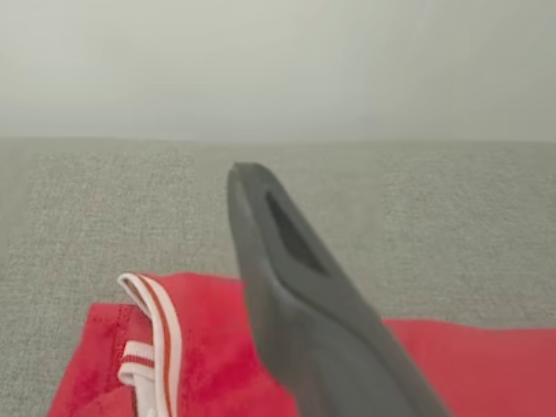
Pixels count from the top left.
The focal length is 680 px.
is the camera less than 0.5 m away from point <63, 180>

Yep.

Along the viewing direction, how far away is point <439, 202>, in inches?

About 15.1 in.

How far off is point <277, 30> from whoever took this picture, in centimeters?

About 53.9 cm.

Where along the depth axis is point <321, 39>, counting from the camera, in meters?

About 0.550 m.

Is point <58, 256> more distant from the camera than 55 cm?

Nope.

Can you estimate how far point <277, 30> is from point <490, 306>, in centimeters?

About 29.5 cm.

